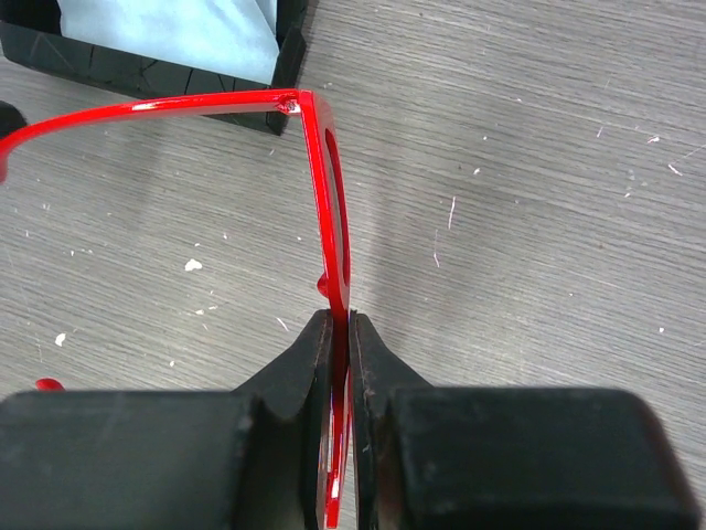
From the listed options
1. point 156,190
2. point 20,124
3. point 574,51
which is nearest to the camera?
point 20,124

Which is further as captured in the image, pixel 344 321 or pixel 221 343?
pixel 221 343

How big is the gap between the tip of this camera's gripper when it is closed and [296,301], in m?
0.104

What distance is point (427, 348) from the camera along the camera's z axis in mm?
240

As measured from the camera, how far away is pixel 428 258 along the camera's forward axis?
0.236 meters

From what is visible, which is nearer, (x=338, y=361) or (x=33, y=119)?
(x=338, y=361)

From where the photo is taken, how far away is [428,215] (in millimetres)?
234

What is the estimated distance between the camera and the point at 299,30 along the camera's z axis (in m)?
0.225

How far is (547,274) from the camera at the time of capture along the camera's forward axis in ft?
0.742

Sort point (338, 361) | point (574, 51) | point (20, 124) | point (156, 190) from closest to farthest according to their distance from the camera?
1. point (338, 361)
2. point (20, 124)
3. point (574, 51)
4. point (156, 190)

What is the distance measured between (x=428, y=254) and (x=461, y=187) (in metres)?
0.040

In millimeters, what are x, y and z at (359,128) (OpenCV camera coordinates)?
(7, -77, 236)

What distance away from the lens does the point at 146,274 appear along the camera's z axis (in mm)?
264

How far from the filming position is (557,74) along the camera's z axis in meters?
0.218

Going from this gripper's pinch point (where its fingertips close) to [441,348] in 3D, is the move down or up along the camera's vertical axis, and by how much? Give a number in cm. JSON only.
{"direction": "down", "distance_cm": 2.5}

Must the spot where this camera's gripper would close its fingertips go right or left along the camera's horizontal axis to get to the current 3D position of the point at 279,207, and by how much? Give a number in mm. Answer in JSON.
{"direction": "left", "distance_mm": 36}

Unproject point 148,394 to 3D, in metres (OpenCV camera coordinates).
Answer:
(-0.016, 0.010, 0.035)

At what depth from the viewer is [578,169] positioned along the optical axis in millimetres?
220

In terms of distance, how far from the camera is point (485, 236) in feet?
0.754

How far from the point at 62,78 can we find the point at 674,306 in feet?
1.211

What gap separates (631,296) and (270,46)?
22.8 centimetres

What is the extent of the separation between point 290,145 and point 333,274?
0.141 meters

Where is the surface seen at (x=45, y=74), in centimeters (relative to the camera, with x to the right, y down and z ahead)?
(-18.6, -12.1, 26.5)

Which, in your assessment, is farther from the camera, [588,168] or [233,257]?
[233,257]

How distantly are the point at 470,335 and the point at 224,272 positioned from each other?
0.145 m

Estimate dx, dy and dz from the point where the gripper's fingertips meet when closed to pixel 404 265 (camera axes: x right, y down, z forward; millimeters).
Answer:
(34, -20, 89)

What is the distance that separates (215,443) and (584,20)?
0.856ft
